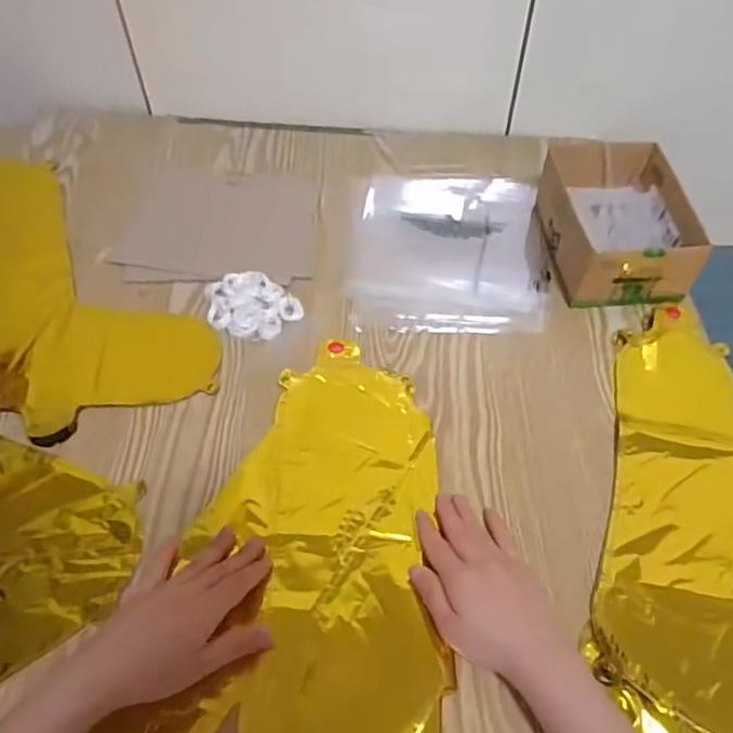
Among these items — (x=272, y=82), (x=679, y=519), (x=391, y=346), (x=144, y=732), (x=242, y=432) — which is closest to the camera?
(x=144, y=732)

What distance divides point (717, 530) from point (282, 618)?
13.68 inches

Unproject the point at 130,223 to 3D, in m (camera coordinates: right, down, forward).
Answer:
(-0.255, -0.149, 0.714)

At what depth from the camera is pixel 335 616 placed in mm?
420

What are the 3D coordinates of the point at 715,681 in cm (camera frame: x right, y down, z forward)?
(24.6, 22.1, 38.6)

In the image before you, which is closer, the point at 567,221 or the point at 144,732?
the point at 144,732

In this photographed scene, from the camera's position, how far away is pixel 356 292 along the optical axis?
647mm

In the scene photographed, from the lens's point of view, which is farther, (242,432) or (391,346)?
(391,346)

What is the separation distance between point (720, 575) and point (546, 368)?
9.33 inches

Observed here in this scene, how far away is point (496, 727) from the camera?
37.1 cm

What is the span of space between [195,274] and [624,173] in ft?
1.594

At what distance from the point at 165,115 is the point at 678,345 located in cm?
67.6

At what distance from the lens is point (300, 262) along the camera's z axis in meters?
0.680

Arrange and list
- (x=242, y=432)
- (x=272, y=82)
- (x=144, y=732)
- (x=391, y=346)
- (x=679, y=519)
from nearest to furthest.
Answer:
(x=144, y=732), (x=679, y=519), (x=242, y=432), (x=391, y=346), (x=272, y=82)

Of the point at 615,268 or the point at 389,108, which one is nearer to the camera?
the point at 615,268

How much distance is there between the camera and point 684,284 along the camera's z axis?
0.613 meters

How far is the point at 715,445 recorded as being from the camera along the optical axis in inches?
20.07

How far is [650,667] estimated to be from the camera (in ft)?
1.289

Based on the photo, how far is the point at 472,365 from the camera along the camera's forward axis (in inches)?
23.06

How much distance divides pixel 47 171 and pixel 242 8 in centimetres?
28.8

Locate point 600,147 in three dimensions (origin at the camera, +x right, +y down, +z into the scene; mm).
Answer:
(262, -236, 717)

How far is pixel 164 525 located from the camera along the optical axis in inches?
18.59

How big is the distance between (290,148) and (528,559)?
1.945 feet
